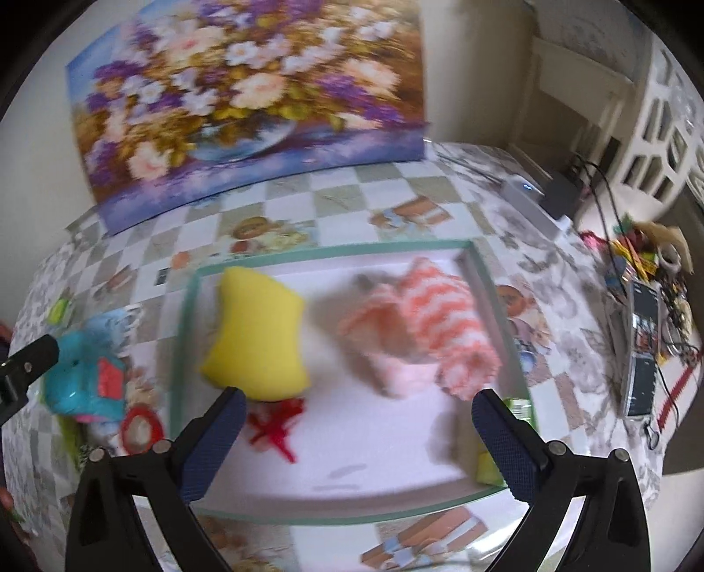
[request] Could you figure out which of the spot at pixel [427, 346] and the spot at pixel [257, 405] is farther away?
[reply] spot at pixel [257, 405]
[request] how far behind the spot at pixel [240, 360], depth-wise, is the spot at pixel [540, 294]? (Unit: centimeters) Round it. Leave out the unit.
[reply] 10
[request] Give the depth of the spot at pixel [565, 266] relative to the camera. (Unit: centimeters) Round it. Leave out the unit.
[reply] 28
